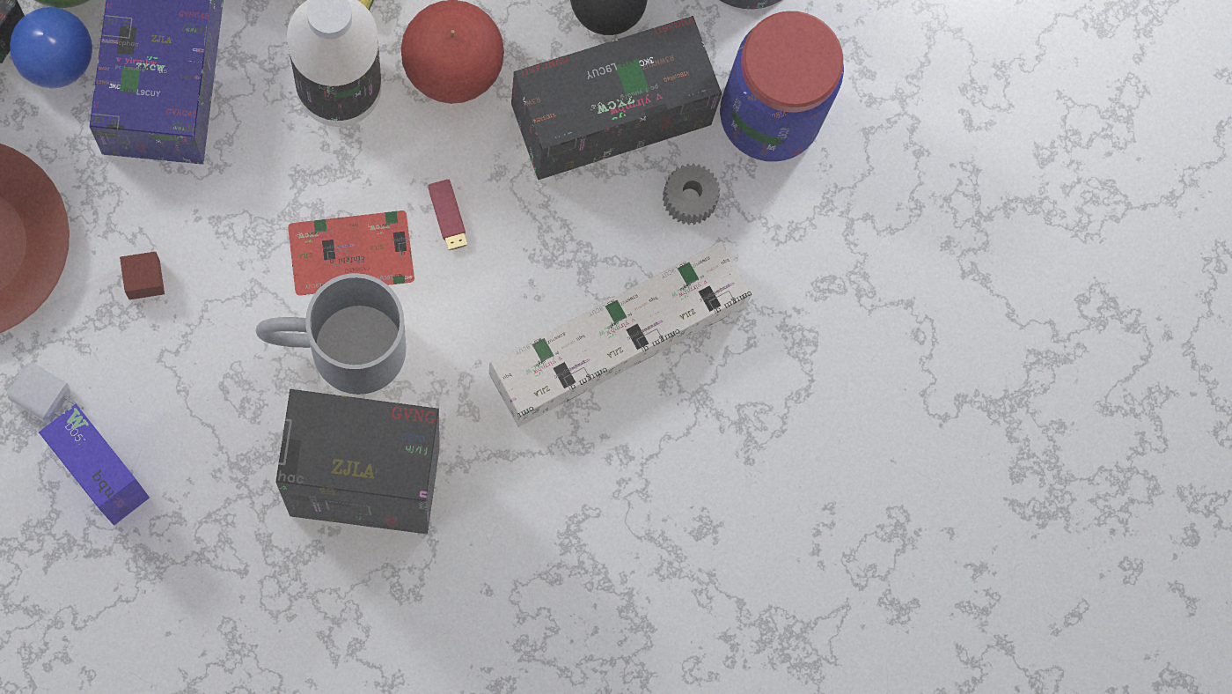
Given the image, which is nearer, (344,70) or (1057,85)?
(344,70)

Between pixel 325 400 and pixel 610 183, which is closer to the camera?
pixel 325 400

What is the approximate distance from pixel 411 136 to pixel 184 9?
0.188 m

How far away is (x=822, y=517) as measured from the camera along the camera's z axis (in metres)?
1.814

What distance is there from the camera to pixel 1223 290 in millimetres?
1869

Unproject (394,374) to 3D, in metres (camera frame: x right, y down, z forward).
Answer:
(-0.157, 0.020, 1.803)

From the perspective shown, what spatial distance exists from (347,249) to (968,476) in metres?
0.477

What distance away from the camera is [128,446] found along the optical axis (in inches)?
70.56

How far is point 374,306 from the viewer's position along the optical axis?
1.813 metres

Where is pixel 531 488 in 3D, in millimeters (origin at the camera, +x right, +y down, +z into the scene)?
(-60, 100, 1805)

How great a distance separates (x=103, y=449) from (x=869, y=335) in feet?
1.812

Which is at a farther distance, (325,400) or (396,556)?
(396,556)

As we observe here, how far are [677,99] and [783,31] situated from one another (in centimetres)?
9.3

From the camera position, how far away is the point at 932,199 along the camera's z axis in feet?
6.134

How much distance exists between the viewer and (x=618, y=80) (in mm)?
1792

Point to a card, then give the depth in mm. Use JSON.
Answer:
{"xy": [350, 249], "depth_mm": 1832}

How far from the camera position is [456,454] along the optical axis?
180.6 centimetres

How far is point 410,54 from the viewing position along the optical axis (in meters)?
1.810
